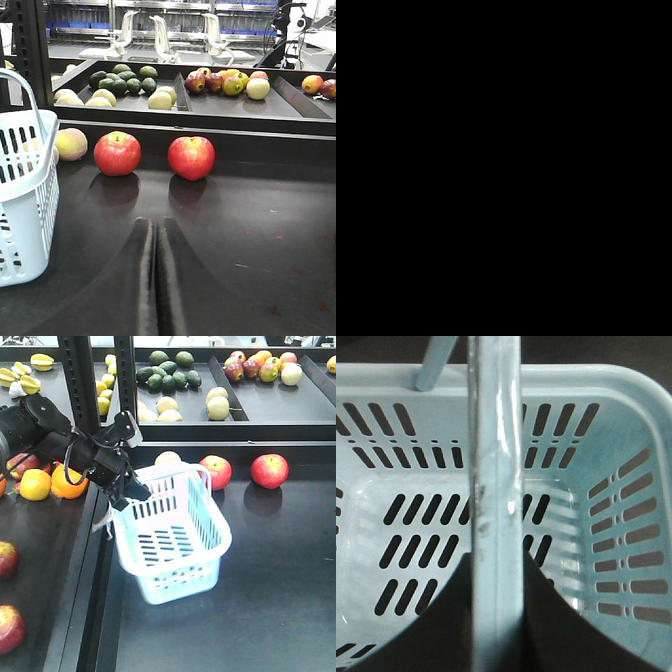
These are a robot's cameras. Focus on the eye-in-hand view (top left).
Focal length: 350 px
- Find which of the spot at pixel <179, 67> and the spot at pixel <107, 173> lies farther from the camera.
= spot at pixel <179, 67>
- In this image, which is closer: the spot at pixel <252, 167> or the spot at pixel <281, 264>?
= spot at pixel <281, 264>
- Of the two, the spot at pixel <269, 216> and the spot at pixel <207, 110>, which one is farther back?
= spot at pixel <207, 110>
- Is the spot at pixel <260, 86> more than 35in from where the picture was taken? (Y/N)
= Y
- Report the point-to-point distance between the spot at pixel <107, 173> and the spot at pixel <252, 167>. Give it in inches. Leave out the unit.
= 13.2
